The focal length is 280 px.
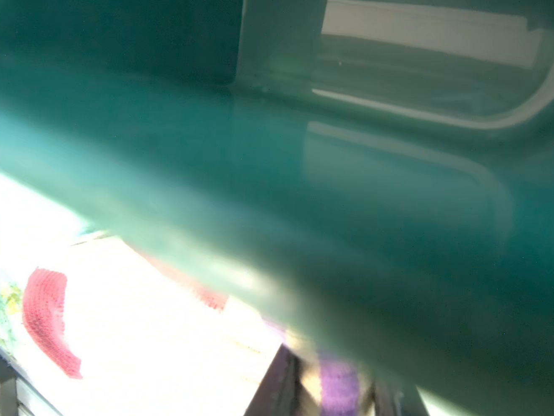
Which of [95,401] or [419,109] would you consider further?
[95,401]

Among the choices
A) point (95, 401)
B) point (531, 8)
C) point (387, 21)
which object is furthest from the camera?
point (95, 401)

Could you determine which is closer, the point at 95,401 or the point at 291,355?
the point at 291,355

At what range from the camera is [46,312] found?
21.7 cm

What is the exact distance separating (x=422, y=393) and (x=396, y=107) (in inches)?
2.95

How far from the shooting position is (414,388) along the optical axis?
6.4 cm

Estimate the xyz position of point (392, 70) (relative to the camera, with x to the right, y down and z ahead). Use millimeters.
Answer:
(37, -41, 83)

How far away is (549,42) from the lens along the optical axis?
2.35 inches

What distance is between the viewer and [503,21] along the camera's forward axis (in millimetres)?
64

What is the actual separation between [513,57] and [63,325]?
26.9 centimetres

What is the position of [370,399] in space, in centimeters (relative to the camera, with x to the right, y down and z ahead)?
(2.5, 4.7, 7.3)

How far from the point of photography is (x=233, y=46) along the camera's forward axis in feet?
0.365

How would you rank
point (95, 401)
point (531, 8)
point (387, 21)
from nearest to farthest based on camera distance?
point (531, 8)
point (387, 21)
point (95, 401)

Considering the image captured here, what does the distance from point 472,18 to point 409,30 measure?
17 millimetres

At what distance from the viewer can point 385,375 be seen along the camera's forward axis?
0.252 ft

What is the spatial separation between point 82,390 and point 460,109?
0.926 ft

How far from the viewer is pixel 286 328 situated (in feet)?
0.302

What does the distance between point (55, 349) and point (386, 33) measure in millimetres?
268

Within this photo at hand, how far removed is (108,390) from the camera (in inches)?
8.38

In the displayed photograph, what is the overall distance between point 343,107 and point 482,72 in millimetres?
43

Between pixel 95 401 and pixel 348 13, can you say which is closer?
pixel 348 13

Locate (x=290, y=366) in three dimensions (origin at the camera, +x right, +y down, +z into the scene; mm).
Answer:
(5, 40, 79)

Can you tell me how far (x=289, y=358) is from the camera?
3.20 inches
